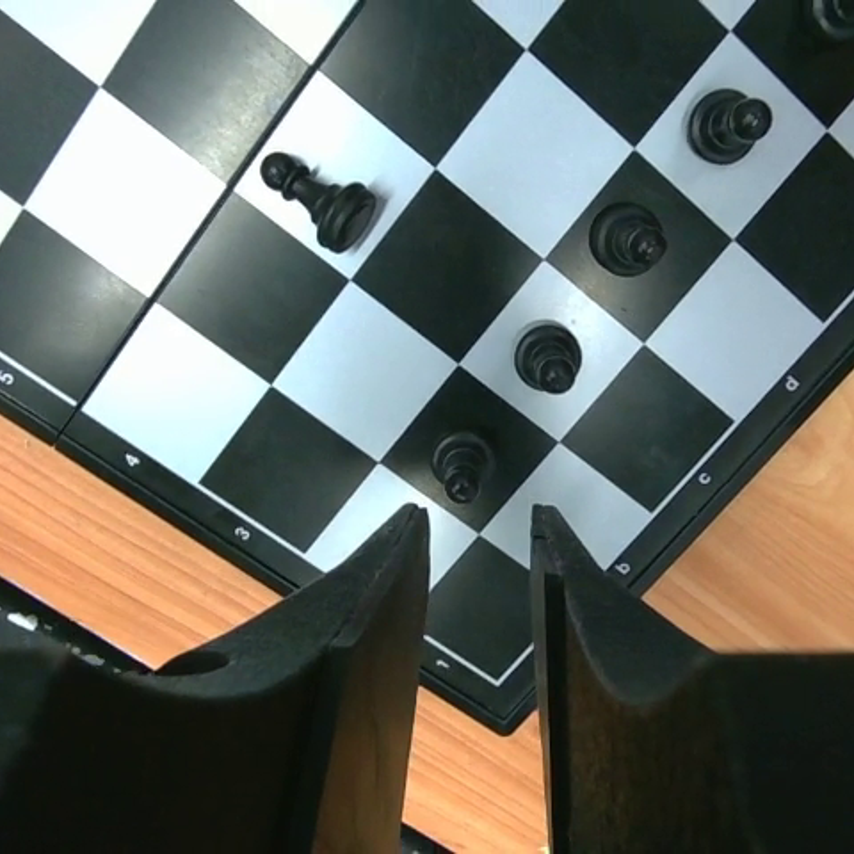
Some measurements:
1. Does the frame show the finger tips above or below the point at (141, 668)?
above
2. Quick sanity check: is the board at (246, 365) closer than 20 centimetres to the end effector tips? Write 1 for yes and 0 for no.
1
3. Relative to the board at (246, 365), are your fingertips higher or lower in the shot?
lower
